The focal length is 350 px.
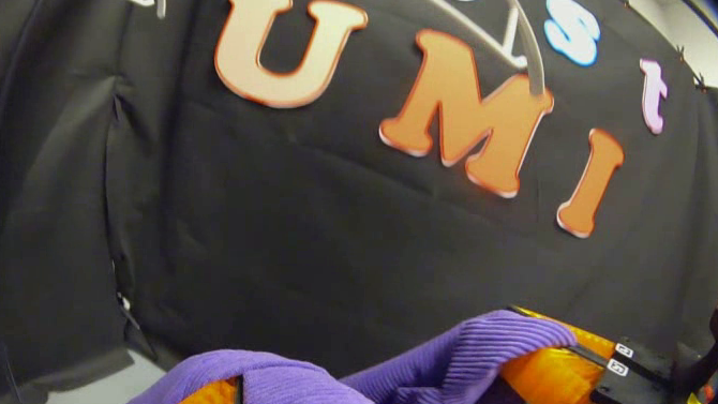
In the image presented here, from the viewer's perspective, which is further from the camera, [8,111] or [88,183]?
[88,183]

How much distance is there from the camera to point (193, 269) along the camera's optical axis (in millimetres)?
781

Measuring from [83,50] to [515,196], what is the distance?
1.051 meters

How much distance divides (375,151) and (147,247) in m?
0.665

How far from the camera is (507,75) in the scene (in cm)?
64.8

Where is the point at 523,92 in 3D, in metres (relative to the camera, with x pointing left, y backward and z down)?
(-0.375, -0.652, -0.260)

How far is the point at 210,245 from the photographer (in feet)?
2.504

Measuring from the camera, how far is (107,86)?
648mm

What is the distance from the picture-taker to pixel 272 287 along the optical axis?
0.768 m

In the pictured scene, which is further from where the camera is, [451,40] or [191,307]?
[191,307]

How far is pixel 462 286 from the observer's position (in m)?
0.736

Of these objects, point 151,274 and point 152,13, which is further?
point 151,274

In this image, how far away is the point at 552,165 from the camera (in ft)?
2.265

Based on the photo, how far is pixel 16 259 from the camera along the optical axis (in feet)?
1.523

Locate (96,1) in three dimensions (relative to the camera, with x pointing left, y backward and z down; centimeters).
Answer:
(56.0, -49.5, -56.5)

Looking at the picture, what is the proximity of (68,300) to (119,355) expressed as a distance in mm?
293

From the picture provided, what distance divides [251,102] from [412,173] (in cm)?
38.2
